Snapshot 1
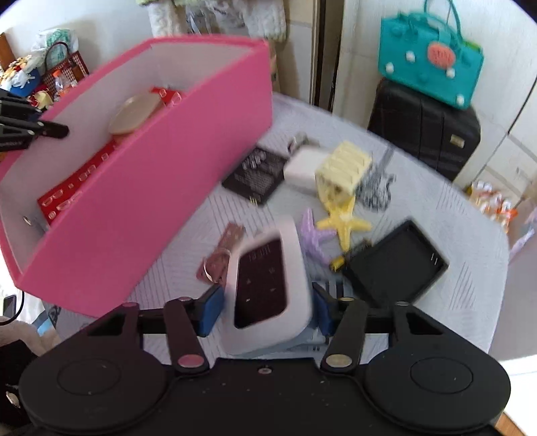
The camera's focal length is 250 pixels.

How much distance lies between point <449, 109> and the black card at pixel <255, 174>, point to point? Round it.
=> 69cm
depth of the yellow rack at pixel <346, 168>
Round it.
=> 20cm
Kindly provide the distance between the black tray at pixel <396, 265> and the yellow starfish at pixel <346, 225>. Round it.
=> 6cm
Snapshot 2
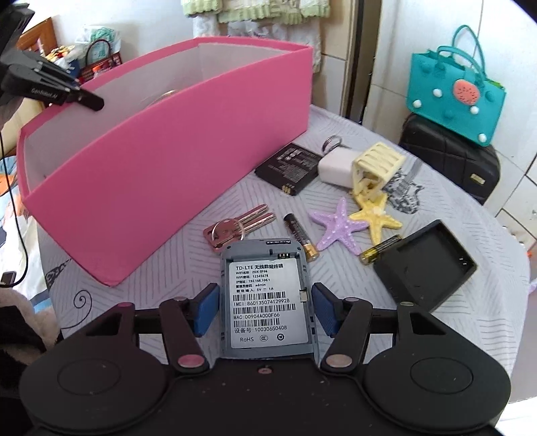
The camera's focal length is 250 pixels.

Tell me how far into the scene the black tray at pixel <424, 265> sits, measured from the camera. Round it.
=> 17cm
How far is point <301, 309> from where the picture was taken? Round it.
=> 13cm
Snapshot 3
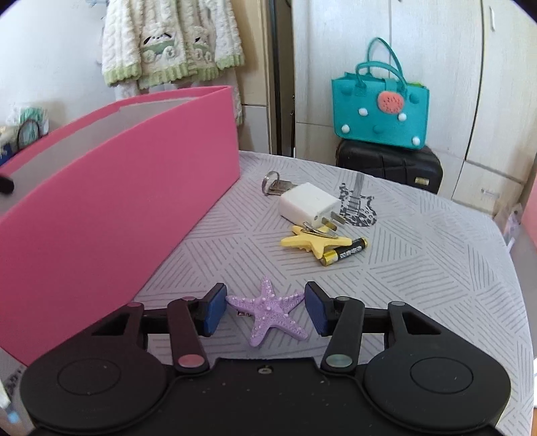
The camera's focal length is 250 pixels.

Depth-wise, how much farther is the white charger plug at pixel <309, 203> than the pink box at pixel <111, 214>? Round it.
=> 8cm
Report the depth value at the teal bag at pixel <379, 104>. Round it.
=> 59cm
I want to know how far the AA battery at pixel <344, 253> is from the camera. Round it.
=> 19cm
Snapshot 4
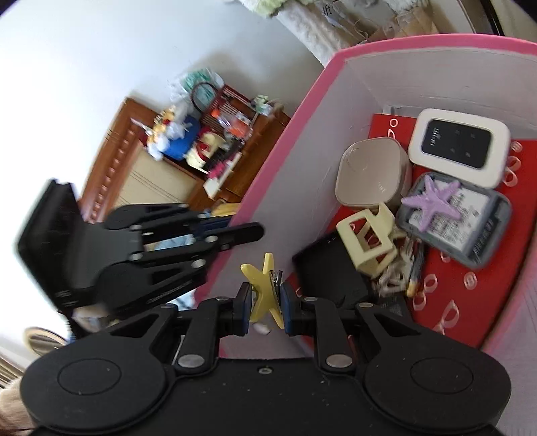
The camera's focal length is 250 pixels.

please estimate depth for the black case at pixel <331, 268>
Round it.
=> 22cm
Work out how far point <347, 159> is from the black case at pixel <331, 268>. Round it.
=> 11cm
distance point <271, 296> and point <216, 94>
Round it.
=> 114cm
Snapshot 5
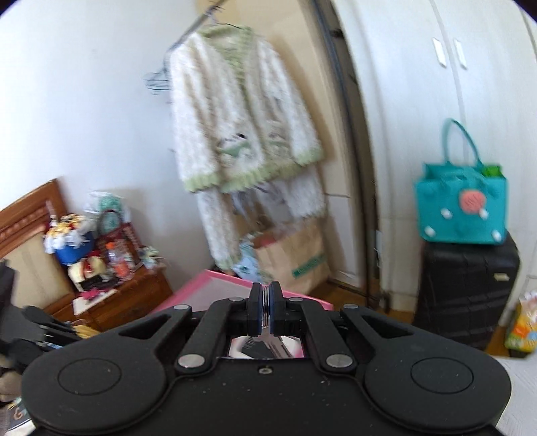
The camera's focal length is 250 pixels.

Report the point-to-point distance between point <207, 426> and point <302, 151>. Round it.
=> 100cm
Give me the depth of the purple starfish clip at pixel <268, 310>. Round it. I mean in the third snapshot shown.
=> 15cm
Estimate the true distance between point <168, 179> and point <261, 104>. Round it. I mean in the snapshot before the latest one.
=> 57cm
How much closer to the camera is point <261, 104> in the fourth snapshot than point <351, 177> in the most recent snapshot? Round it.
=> 14cm
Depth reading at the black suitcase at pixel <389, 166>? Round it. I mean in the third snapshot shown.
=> 67cm
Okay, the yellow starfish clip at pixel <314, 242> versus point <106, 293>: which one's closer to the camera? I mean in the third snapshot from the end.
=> Point <106, 293>
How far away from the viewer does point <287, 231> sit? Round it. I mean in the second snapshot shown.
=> 21cm
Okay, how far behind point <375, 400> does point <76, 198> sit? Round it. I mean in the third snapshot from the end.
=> 6cm
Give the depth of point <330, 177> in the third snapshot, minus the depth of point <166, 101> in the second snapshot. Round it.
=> 15cm
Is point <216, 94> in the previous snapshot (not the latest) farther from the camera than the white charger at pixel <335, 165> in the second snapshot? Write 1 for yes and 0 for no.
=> 1
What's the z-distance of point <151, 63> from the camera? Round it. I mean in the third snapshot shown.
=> 65cm
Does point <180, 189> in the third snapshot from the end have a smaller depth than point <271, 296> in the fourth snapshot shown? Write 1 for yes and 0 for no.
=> 0
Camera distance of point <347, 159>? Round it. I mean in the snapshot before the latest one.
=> 24cm
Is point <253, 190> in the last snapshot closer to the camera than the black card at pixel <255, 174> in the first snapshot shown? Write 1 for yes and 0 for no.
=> 0
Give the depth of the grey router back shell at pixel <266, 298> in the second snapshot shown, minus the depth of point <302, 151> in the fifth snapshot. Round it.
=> -82cm
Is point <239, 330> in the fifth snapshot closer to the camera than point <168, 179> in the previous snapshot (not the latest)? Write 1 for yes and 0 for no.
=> 1
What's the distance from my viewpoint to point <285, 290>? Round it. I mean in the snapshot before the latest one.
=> 11cm
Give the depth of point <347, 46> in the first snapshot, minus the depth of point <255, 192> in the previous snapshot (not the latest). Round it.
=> 49cm
